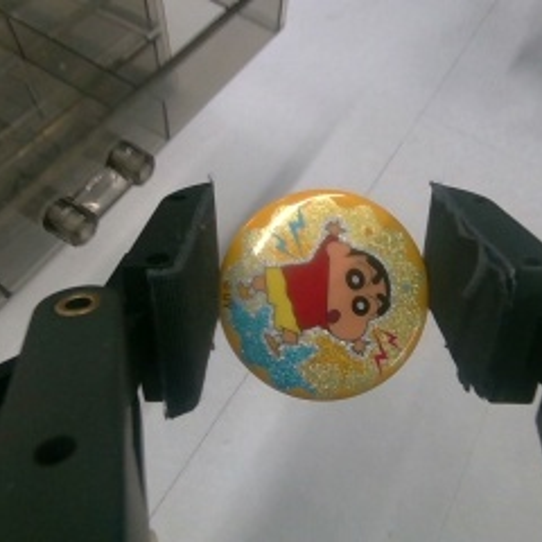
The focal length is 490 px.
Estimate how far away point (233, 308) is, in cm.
9.2
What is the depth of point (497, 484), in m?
0.188
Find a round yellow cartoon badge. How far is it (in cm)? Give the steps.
Position in the image: (324, 294)
Edges: (324, 190), (324, 398)
Size in pixels = 398 - 190 = 208 px
True size ≈ 3.9 cm
Distance from the camera = focal length × true size / size in pixels = 490 × 3.9 / 208 = 9.2 cm
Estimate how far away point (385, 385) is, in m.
0.204
